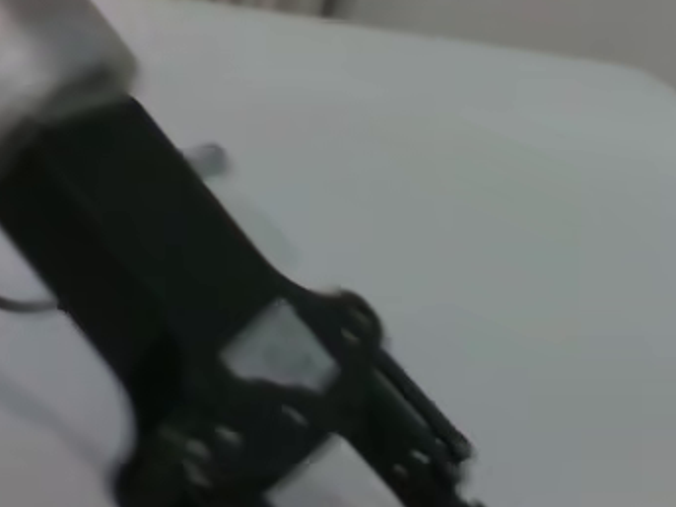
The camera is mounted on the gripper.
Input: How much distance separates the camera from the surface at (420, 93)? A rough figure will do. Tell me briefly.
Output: Depth: 60 cm.
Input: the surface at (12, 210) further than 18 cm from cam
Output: yes
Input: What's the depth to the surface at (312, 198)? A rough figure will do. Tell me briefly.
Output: Estimated at 50 cm.
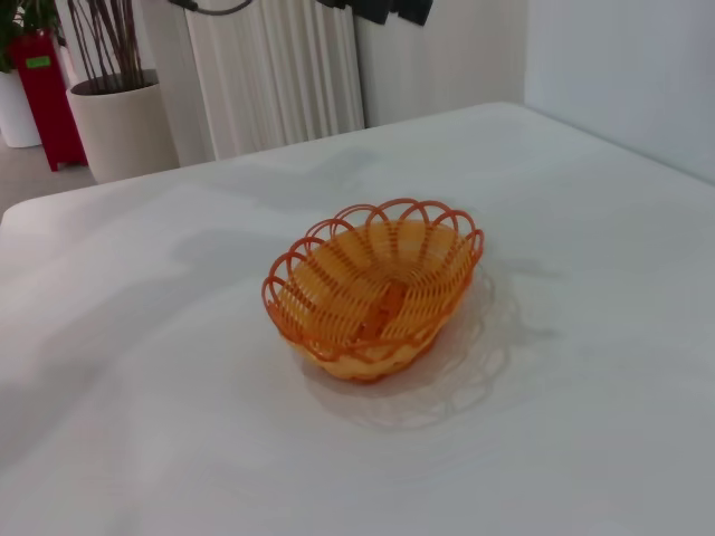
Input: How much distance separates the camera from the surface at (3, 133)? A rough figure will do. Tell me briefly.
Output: Depth: 288 cm.
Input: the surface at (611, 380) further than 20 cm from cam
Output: yes
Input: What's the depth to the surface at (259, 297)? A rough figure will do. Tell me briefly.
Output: Estimated at 49 cm.
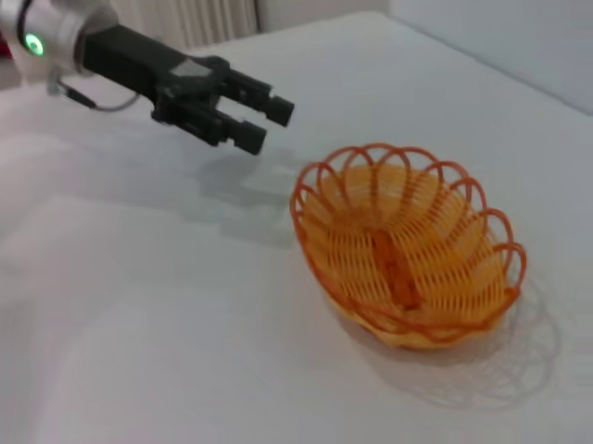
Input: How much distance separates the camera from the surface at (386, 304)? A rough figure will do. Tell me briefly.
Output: Depth: 35 cm.
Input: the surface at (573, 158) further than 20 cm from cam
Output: yes
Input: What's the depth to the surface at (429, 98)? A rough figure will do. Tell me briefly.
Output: Estimated at 58 cm.
